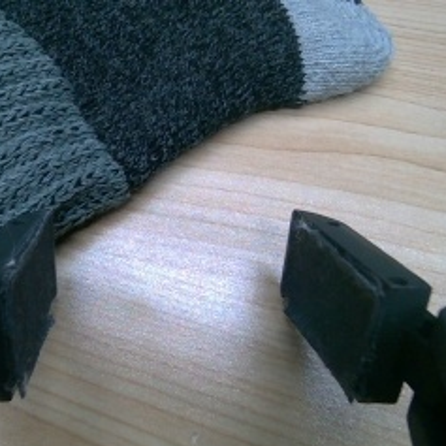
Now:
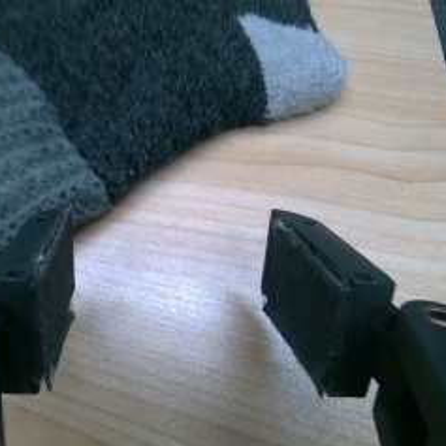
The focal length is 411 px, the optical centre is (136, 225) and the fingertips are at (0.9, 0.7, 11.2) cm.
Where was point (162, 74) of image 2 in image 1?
[188, 48]
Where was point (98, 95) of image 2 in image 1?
[118, 71]
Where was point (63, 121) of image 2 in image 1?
[79, 100]
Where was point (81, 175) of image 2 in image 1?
[99, 161]
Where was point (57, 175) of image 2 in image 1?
[72, 160]
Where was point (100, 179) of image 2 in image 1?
[119, 165]
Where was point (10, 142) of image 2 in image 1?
[20, 122]
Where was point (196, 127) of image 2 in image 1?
[225, 108]
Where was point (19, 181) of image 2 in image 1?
[31, 166]
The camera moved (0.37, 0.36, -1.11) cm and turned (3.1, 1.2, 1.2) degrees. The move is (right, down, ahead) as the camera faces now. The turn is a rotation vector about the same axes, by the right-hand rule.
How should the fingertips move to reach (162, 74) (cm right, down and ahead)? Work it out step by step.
Same point in image 1: (188, 48)
Lens distortion: small
Without the rotation = (188, 48) rotated by (-3.1, -1.2, -1.2) degrees = (175, 73)
Shift in x = 175 − 162 = 13 px
Pixels from centre = 175 − 136 = 39 px
Depth = (focal length × move right − pixels from centre × move ahead) / shift = (411 × 0.37 − 39 × (-1.11)) / 13 = (152.07 − (-43.29)) / 13 = 195.36 / 13 = 15.0 cm
Right of the camera = (x − centre x) × depth / focal length = (162 − 136) × 15.0 / 411 = 0.9 cm
Down from the camera = (y − centre y) × depth / focal length = (74 − 225) × 15.0 / 411 = -5.5 cm
Offset = (right, down, depth) − fingertips = (0.9, -5.5, 15.0) − (0.9, 0.7, 11.2) = (0.0, -6.2, 3.8) cm
Between the fingers? no
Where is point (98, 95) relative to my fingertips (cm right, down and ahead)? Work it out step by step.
Same point in image 1: (118, 71)
Lens distortion: small
Without the rotation = (118, 71) rotated by (-3.1, -1.2, -1.2) degrees = (107, 96)
Shift in x = 107 − 98 = 9 px, too small to triangulate
Depth by eye ≈ 14.3 cm
Right of the camera = (x − centre x) × depth / focal length = (98 − 136) × 14.3 / 411 = -1.3 cm
Down from the camera = (y − centre y) × depth / focal length = (95 − 225) × 14.3 / 411 = -4.5 cm
Offset = (right, down, depth) − fingertips = (-1.3, -4.5, 14.3) − (0.9, 0.7, 11.2) = (-2.2, -5.2, 3.1) cm
Between the fingers? no
